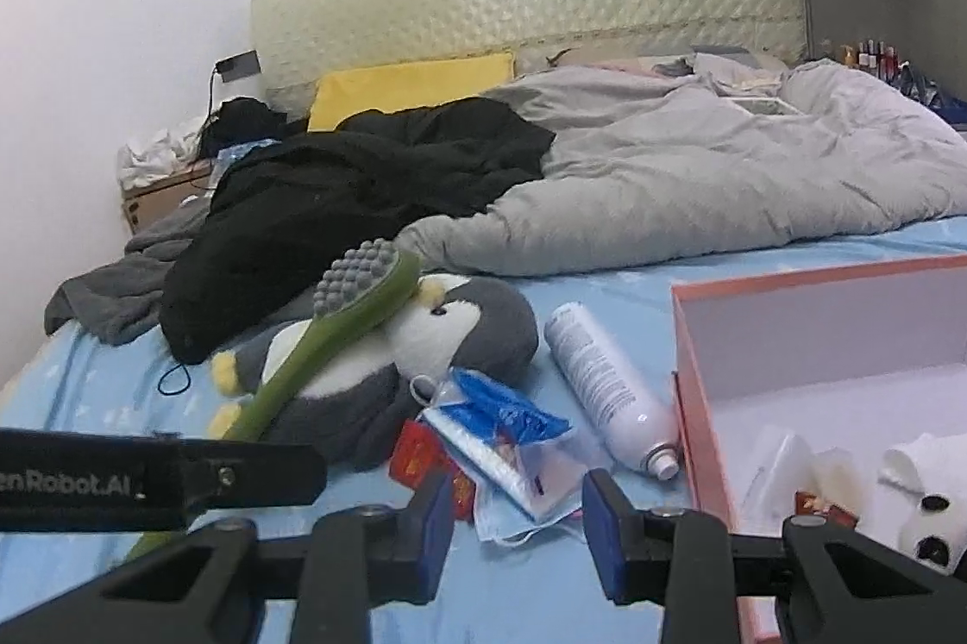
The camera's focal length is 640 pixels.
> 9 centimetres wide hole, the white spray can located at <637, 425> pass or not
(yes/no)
Yes
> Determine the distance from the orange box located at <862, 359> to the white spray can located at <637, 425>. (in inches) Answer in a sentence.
Between the orange box located at <862, 359> and the white spray can located at <637, 425>, the distance is 9.2 inches.
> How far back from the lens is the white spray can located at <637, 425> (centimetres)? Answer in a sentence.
The white spray can located at <637, 425> sits 48.7 centimetres from the camera.
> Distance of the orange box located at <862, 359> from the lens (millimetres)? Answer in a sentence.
The orange box located at <862, 359> has a depth from the camera of 530 millimetres.
